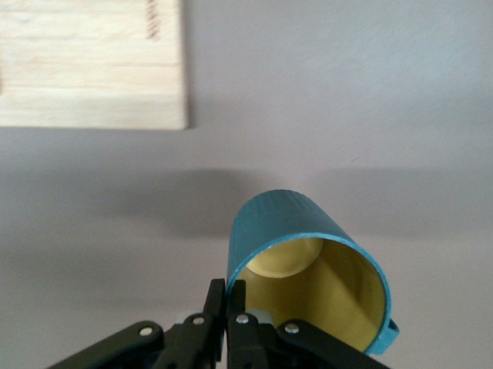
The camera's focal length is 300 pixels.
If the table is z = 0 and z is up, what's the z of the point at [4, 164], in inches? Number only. 0
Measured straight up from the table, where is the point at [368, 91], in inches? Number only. 0
